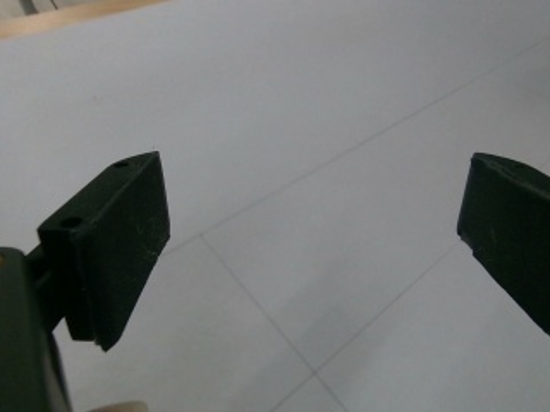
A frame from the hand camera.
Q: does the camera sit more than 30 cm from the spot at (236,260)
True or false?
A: False.
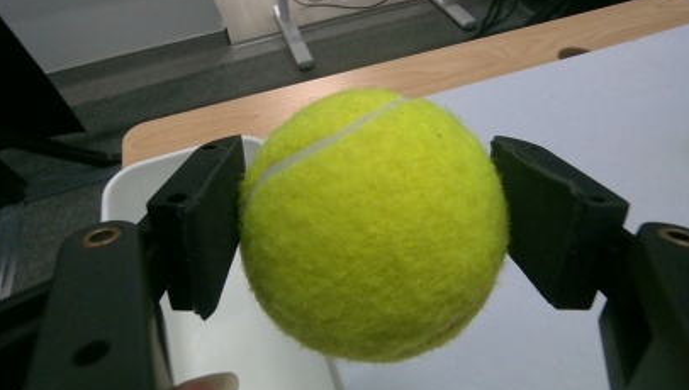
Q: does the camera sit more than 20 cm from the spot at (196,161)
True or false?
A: False.
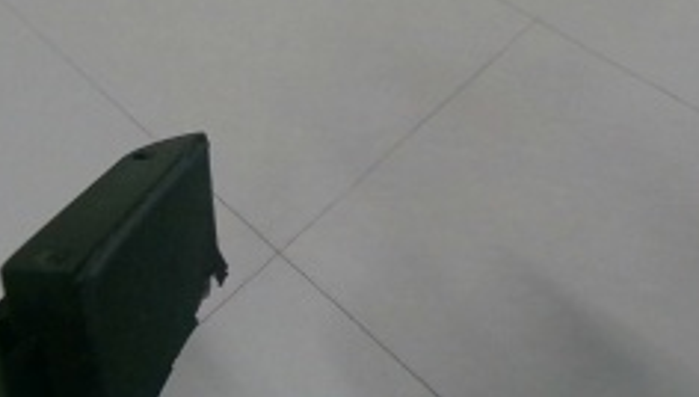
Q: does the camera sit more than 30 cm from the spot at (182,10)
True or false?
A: False.
